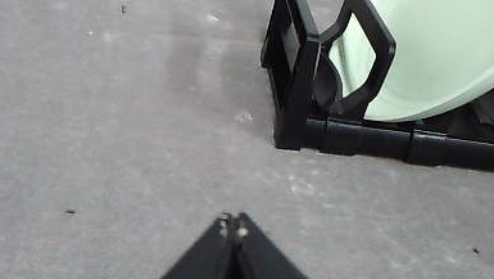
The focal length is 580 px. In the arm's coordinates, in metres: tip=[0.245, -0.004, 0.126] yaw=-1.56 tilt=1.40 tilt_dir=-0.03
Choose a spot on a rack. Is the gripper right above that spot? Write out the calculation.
Rack: at (486, 134)
Where the gripper would land: below the picture
Error right in the picture ≈ 0.200 m
Error up in the picture ≈ 0.255 m
Picture right, in the arm's axes = (cos(yaw), sin(yaw)) = (cos(-1.56), sin(-1.56)) = (0.011, -1.000)
Picture up, in the arm's axes = (-sin(yaw), cos(yaw)) = (1.000, 0.011)
Move = error right × picture right + error up × picture up = 0.200 × (0.011, -1.000) + 0.255 × (1.000, 0.011) = (0.257, -0.197) m
Target = tip + move = (0.245, -0.004) + (0.257, -0.197) = (0.502, -0.201) m
Distance to move = √(0.257² + (-0.197)²) = 0.324 m
Lined up (within 0.02 m)? 0.324 ≥ 0.02, so no
